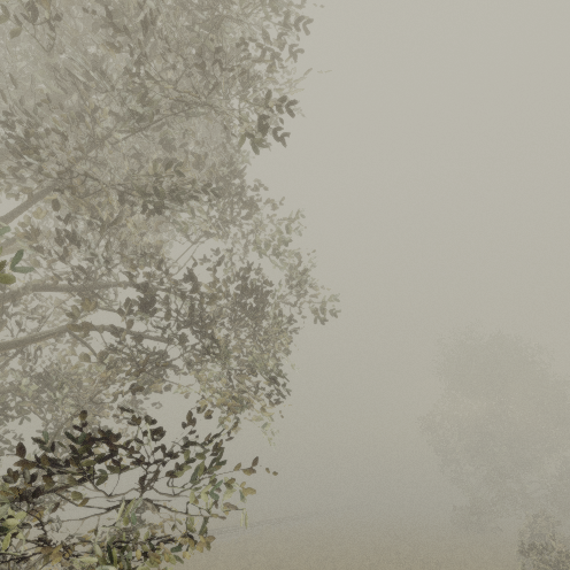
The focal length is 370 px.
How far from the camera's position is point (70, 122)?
5.57 meters

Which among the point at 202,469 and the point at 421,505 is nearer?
the point at 202,469

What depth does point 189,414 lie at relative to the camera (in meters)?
5.47

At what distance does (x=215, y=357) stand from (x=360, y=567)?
20501 millimetres

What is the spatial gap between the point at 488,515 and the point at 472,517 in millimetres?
1944

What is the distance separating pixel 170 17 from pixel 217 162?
5.65 meters

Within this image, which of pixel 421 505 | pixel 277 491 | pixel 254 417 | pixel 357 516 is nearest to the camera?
pixel 254 417

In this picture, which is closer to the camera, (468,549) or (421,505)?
(468,549)

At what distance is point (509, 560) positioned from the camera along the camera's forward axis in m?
23.3

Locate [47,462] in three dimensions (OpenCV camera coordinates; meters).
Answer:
(-2.84, 2.13, 4.55)

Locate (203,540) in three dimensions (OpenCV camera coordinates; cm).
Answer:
(-112, 358, 523)

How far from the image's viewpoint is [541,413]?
113ft

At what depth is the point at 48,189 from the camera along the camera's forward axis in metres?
7.55

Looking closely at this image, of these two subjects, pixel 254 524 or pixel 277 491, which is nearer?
pixel 254 524

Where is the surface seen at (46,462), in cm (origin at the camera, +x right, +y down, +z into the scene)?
(-285, 213, 454)

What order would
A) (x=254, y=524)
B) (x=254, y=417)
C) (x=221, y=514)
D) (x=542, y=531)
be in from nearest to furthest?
(x=254, y=417), (x=542, y=531), (x=254, y=524), (x=221, y=514)
